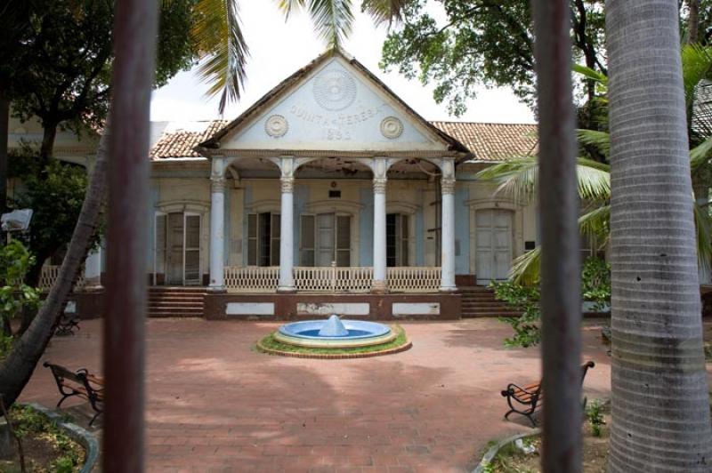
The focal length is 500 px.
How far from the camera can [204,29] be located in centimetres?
744

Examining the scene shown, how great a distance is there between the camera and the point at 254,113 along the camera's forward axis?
42.4 ft

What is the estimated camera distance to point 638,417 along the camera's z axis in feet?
9.60

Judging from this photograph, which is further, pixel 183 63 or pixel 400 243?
pixel 400 243

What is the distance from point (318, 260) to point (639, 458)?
13063 millimetres

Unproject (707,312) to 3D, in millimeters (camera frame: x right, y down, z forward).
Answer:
(10217, 2209, 14609)

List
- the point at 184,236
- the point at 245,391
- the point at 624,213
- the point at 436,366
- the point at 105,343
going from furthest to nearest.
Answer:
the point at 184,236 > the point at 436,366 > the point at 245,391 > the point at 624,213 > the point at 105,343

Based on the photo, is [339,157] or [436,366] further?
[339,157]

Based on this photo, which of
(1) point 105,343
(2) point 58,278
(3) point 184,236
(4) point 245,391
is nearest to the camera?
(1) point 105,343

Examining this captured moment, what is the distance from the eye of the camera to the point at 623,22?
3043 mm

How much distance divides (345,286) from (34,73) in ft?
27.3

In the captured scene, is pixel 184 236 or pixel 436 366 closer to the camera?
pixel 436 366

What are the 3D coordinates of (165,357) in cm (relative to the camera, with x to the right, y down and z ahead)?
(-322, 206, 852)

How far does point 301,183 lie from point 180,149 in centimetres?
385

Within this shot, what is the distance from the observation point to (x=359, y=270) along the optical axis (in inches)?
531

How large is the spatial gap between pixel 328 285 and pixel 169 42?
22.4 ft

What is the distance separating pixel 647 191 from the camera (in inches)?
113

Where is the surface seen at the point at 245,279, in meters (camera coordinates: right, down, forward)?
(-2.95, 1.15, 13.42)

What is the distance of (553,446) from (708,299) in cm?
1704

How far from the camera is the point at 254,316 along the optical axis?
42.6 feet

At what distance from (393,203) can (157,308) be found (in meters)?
7.61

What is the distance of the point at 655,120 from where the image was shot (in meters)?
2.88

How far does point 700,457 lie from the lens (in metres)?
2.84
